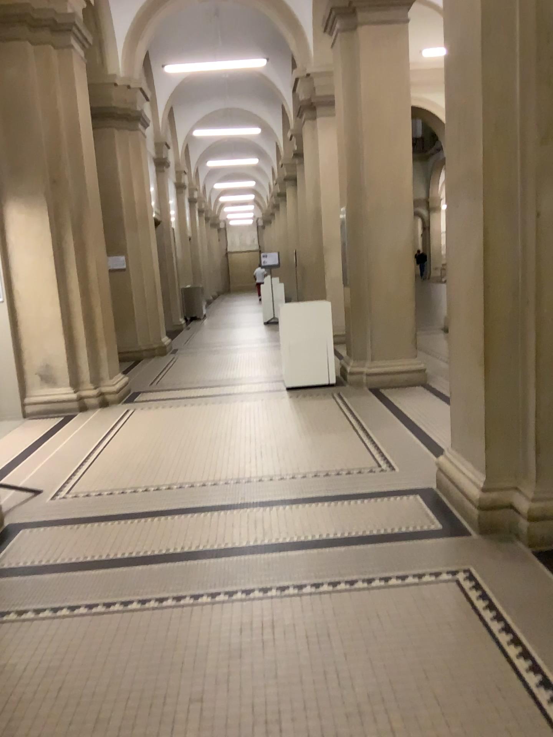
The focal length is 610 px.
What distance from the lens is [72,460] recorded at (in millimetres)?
4922

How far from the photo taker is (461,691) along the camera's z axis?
2.08 meters

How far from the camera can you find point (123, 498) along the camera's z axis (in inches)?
161

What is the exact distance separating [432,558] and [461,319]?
1324mm

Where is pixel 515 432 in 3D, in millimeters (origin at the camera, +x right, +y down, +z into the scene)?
(1250, 344, 3203)

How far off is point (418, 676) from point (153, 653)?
102cm

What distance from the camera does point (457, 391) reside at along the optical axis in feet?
11.8

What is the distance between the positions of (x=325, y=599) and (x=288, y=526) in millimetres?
794

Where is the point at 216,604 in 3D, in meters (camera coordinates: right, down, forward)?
(-0.27, 1.06, 2.72)

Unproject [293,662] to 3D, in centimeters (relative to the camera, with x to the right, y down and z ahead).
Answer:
(6, 111, 229)

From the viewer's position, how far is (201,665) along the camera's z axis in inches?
91.0

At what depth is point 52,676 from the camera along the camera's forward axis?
2.30 metres

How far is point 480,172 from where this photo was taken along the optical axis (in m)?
3.10

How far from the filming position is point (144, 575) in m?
3.01

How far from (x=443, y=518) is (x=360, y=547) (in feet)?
1.93

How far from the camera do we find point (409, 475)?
4145 millimetres

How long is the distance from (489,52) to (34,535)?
3565 mm

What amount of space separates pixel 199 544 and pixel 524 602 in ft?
5.41
